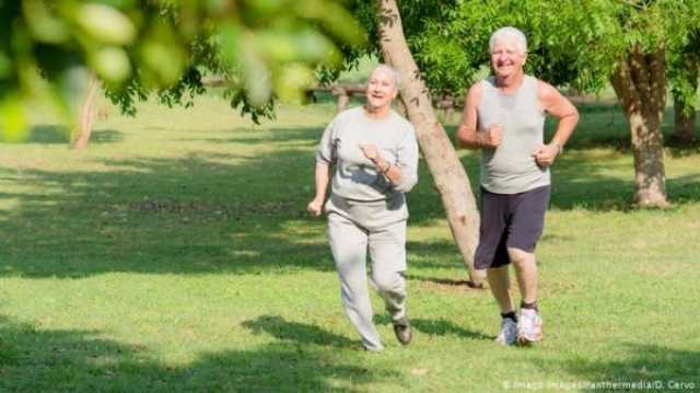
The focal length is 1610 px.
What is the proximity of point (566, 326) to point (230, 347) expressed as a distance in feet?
8.79

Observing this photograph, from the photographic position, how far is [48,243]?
885 inches

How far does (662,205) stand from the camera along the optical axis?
27.2m

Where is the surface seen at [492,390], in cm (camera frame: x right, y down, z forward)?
(81, 110, 916)

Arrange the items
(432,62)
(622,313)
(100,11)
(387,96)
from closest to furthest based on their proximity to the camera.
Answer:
(100,11) → (387,96) → (622,313) → (432,62)

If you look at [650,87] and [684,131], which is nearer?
[650,87]

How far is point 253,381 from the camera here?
9.65 meters

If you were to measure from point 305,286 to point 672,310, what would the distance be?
3935 mm

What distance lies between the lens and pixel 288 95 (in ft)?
7.44

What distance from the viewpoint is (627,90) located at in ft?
87.9

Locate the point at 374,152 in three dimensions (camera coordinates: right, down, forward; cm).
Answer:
(15, -27, 984)

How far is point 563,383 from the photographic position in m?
9.31

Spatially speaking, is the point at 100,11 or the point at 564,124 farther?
the point at 564,124

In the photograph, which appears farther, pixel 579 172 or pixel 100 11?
pixel 579 172

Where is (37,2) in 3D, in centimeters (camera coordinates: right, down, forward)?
(-41, -26, 213)

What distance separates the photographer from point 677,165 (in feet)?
124

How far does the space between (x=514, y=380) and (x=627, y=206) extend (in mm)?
18871

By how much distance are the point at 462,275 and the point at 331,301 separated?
8.92 feet

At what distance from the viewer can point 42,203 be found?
30.3 meters

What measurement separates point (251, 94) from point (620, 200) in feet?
90.2

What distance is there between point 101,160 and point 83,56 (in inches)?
1650

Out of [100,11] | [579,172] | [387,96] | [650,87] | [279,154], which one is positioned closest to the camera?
[100,11]

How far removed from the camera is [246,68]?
7.14 feet
